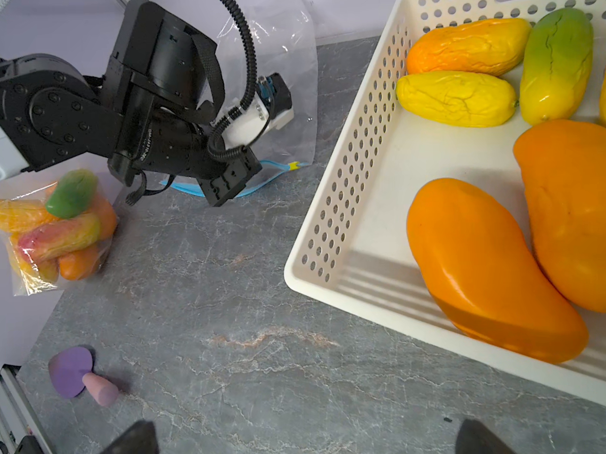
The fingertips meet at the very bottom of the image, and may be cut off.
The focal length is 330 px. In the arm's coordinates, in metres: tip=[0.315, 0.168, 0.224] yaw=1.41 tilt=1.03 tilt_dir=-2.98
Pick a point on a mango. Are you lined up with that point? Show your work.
Mango: at (491, 271)
Where the gripper would land, going straight down: (428, 444)
Error right in the picture ~ 0.069 m
Error up in the picture ~ 0.097 m
Picture right, in the arm's axes = (cos(yaw), sin(yaw)) = (cos(1.41), sin(1.41)) = (0.160, 0.987)
Picture up, in the arm's axes = (-sin(yaw), cos(yaw)) = (-0.987, 0.160)
Move = error right * picture right + error up * picture up = 0.069 * (0.160, 0.987) + 0.097 * (-0.987, 0.160) = (-0.085, 0.084) m
Target = tip + move = (0.315, 0.168) + (-0.085, 0.084) = (0.230, 0.252) m
Distance to move = sqrt((-0.085)**2 + 0.084**2) = 0.120 m
Lined up (within 0.02 m)? 0.120 >= 0.02, so no
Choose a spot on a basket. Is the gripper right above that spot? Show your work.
Basket: at (338, 200)
Where the gripper would land, going straight down: (428, 444)
Error right in the picture ~ -0.044 m
Error up in the picture ~ 0.202 m
Picture right, in the arm's axes = (cos(yaw), sin(yaw)) = (cos(1.41), sin(1.41)) = (0.160, 0.987)
Picture up, in the arm's axes = (-sin(yaw), cos(yaw)) = (-0.987, 0.160)
Move = error right * picture right + error up * picture up = -0.044 * (0.160, 0.987) + 0.202 * (-0.987, 0.160) = (-0.206, -0.011) m
Target = tip + move = (0.315, 0.168) + (-0.206, -0.011) = (0.109, 0.157) m
Distance to move = sqrt((-0.206)**2 + (-0.011)**2) = 0.206 m
Lined up (within 0.02 m)? 0.206 >= 0.02, so no
